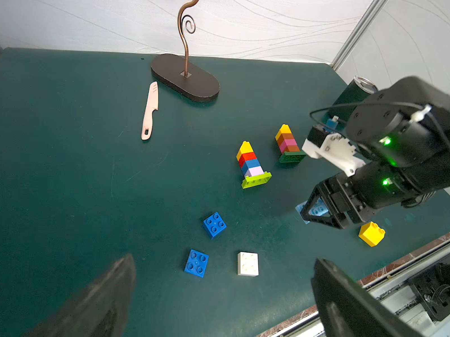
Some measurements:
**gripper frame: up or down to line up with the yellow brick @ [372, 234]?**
Shift down.

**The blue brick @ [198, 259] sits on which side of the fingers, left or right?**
I'm going with left.

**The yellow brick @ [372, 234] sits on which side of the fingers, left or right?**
I'm going with right.

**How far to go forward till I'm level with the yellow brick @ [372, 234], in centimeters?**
Around 23.0 centimeters to go.

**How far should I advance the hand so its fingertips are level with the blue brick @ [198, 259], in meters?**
About 0.150 meters along the axis.

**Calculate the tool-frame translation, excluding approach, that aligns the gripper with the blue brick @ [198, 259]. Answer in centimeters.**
Move the gripper 4.3 centimeters to the left and 18.6 centimeters down.

